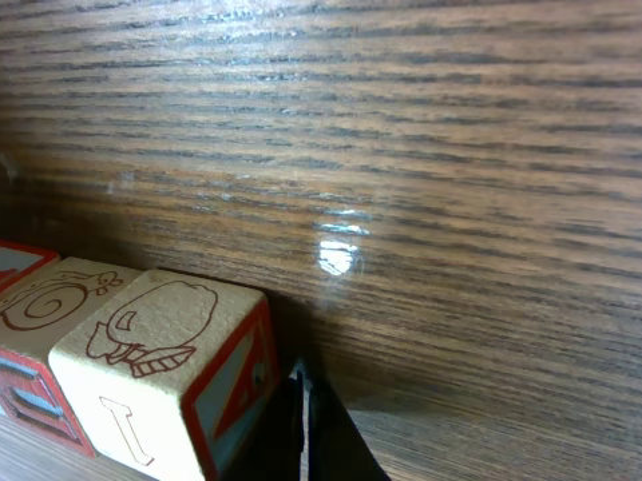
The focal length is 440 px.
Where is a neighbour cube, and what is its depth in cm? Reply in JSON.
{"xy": [7, 340], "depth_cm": 8.5}
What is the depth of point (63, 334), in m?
0.085
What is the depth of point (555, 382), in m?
0.072
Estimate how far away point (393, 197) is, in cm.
6.7
